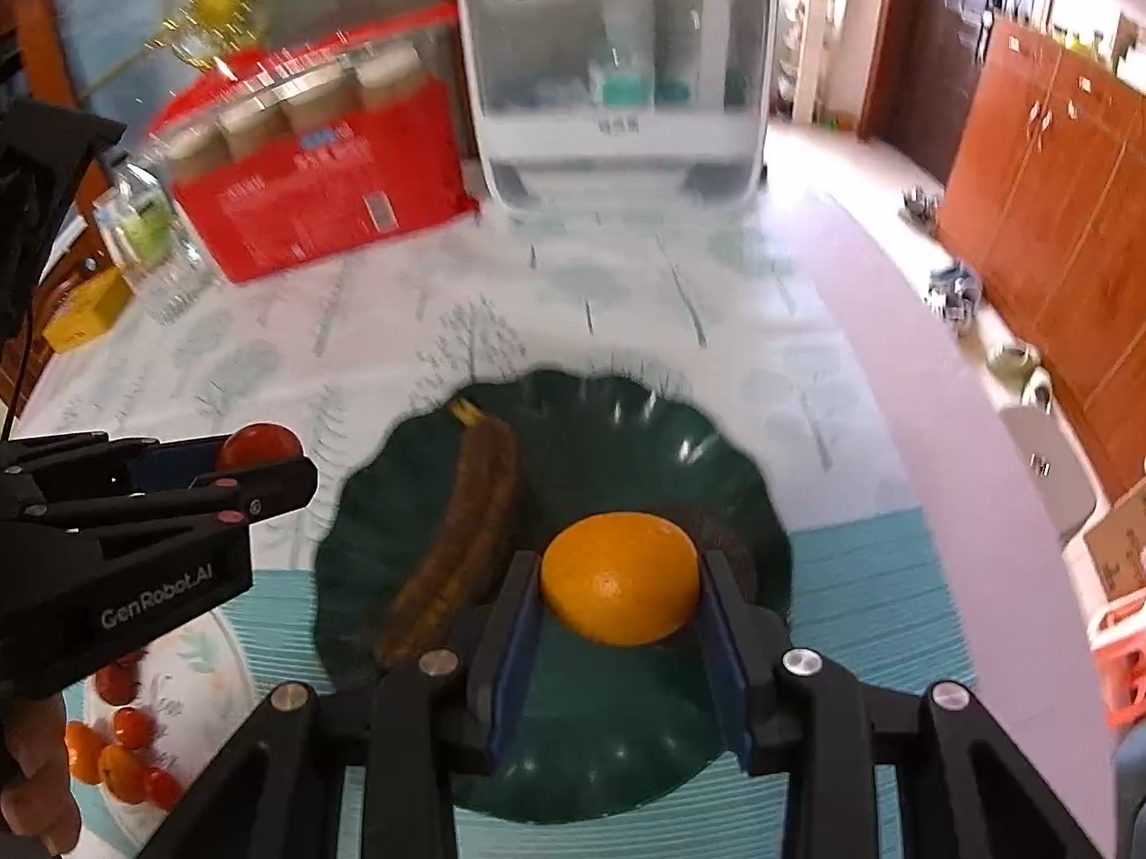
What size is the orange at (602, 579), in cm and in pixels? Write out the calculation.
True span ≈ 3.6 cm
Opposite edges: (541, 579), (700, 579)
Span in the image = 700 − 541 = 159 px
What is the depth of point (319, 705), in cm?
6.7
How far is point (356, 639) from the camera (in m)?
0.211
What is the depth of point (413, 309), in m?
0.377
